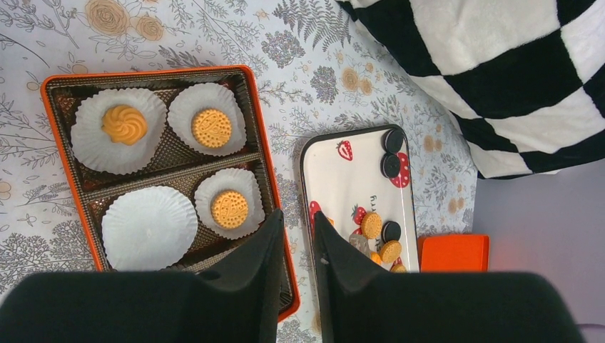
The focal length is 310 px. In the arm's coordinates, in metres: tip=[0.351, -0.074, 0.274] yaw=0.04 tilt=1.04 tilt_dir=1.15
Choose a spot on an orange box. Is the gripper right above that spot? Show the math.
Orange box: pixel (53, 128)
Spot straight below the gripper: (169, 192)
Error right in the picture ≈ -0.102 m
Error up in the picture ≈ 0.058 m
Picture right, in the arm's axes = (cos(yaw), sin(yaw)) = (cos(0.04), sin(0.04)) = (0.999, 0.040)
Picture up, in the arm's axes = (-sin(yaw), cos(yaw)) = (-0.040, 0.999)
Move = error right × picture right + error up × picture up = -0.102 × (0.999, 0.040) + 0.058 × (-0.040, 0.999) = (-0.104, 0.054) m
Target = tip + move = (0.351, -0.074) + (-0.104, 0.054) = (0.247, -0.020) m
Distance to move = √((-0.104)² + 0.054²) = 0.117 m
Lined up (within 0.02 m)? 0.117 ≥ 0.02, so no
